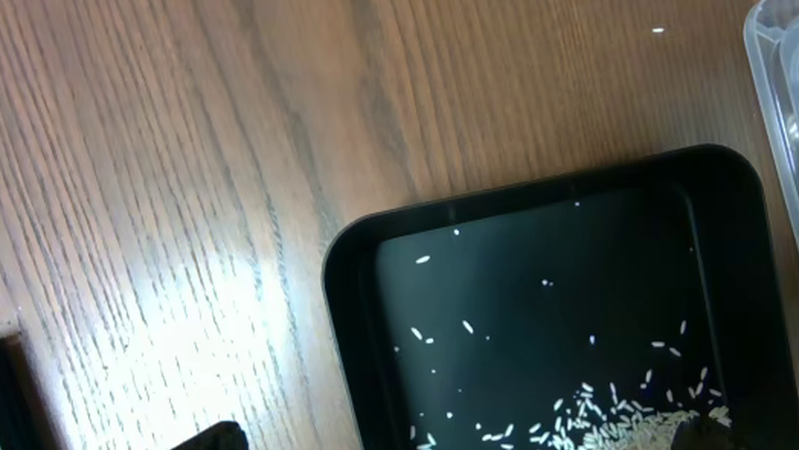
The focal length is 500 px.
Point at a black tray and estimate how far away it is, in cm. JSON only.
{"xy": [644, 237], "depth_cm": 24.2}
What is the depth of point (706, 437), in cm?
8.3
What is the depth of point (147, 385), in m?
0.227
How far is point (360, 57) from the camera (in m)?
0.229
